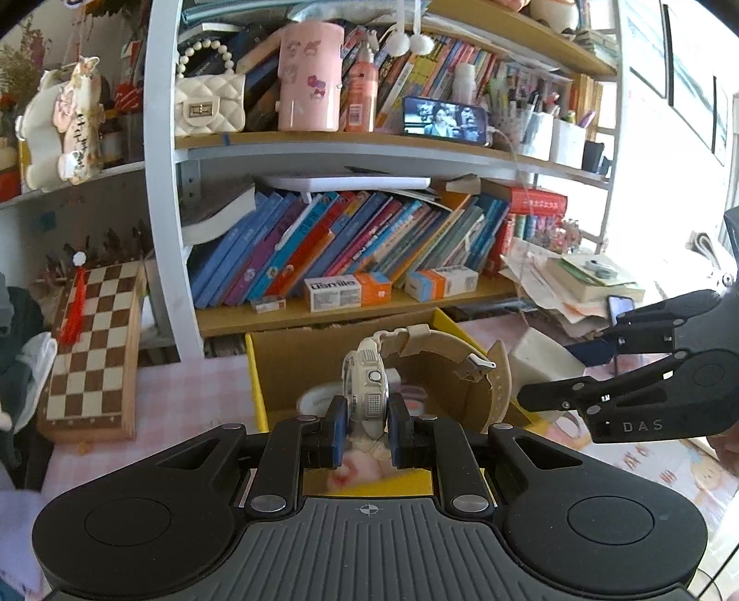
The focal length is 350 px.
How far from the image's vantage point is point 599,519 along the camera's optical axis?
0.046 m

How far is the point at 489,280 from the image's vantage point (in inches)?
28.96

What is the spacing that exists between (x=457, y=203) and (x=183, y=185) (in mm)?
556

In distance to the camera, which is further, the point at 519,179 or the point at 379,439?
the point at 519,179

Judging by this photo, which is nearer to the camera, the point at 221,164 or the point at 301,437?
the point at 301,437

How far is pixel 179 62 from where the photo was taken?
31.5 centimetres

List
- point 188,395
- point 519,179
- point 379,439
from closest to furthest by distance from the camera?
point 379,439 → point 188,395 → point 519,179

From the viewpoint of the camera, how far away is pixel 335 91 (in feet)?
1.286

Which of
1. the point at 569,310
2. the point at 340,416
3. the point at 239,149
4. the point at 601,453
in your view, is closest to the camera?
the point at 340,416

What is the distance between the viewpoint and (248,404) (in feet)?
1.381

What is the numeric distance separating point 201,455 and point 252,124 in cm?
50.1

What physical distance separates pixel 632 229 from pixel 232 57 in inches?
59.65

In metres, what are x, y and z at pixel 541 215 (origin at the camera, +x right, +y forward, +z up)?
(0.422, 0.754, 0.256)

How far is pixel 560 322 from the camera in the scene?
0.648 metres

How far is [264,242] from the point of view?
0.542 metres

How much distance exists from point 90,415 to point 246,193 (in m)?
0.371

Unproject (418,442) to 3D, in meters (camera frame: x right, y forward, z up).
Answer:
(0.014, 0.095, -0.036)

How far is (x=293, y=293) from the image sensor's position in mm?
597

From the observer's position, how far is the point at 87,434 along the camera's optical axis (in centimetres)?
29.2

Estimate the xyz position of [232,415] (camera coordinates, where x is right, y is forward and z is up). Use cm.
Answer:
(-17.6, 40.1, -12.3)

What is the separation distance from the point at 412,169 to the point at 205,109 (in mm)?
496

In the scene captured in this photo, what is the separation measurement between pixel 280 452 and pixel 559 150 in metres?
0.728

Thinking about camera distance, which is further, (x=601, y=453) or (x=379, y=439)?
(x=601, y=453)
